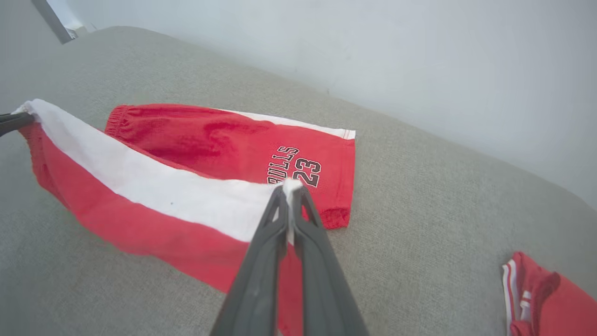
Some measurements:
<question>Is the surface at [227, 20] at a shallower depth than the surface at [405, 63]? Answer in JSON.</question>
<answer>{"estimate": false}</answer>
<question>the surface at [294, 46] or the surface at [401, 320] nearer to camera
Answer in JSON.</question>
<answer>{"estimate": "surface at [401, 320]"}</answer>
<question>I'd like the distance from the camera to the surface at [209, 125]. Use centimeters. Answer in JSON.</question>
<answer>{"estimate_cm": 29.2}</answer>
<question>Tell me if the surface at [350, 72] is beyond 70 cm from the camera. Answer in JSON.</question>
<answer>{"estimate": false}</answer>
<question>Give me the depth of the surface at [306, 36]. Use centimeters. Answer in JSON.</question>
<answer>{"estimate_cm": 50.0}</answer>
